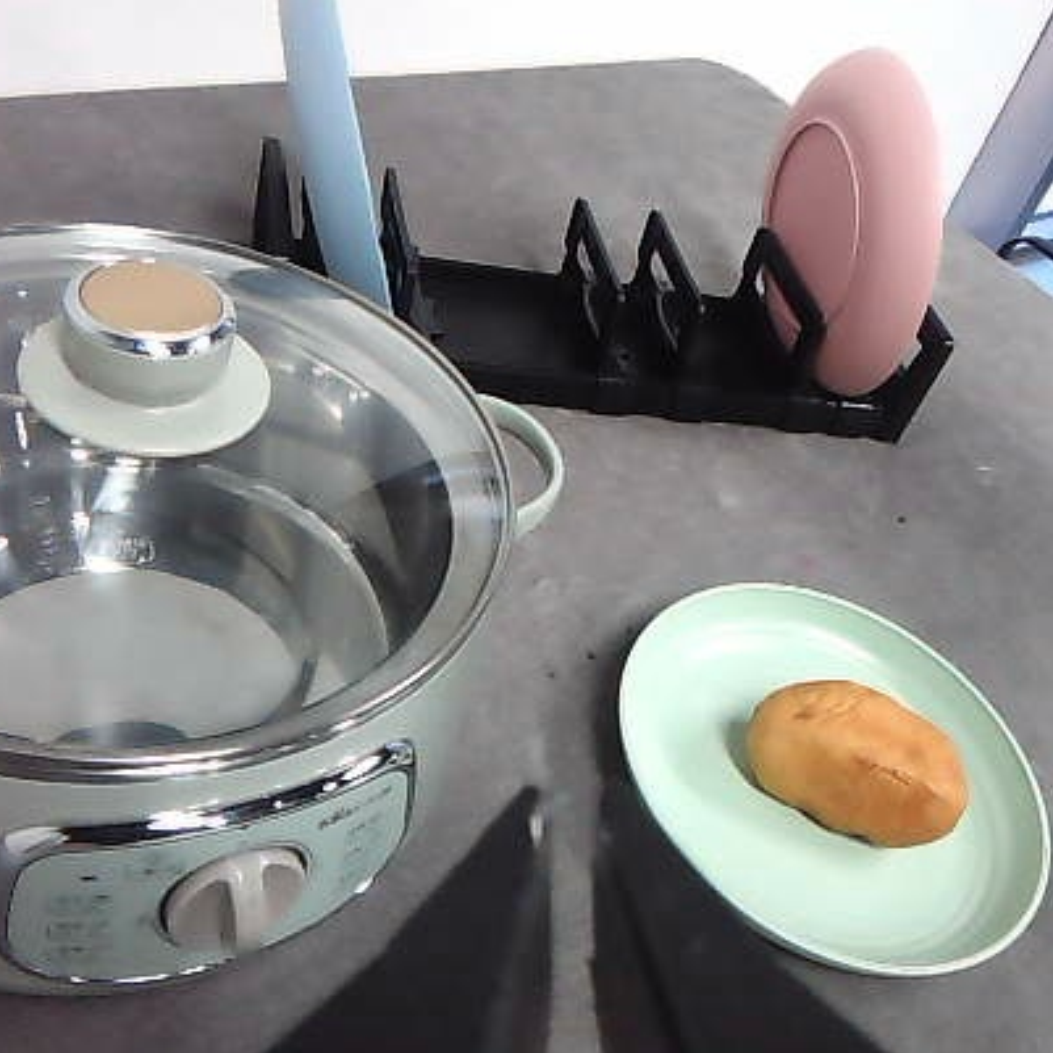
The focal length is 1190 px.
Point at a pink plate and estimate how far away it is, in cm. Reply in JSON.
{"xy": [854, 171], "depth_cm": 65.9}
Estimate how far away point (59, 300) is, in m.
0.444
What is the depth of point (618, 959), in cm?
9.8
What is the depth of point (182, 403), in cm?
34.7
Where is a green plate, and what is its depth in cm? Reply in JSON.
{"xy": [849, 902], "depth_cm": 50.6}
